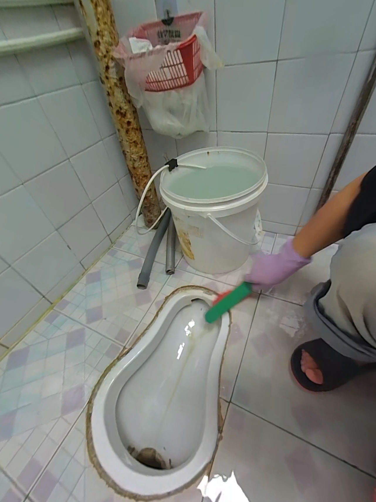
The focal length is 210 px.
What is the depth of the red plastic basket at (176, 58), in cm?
50.3
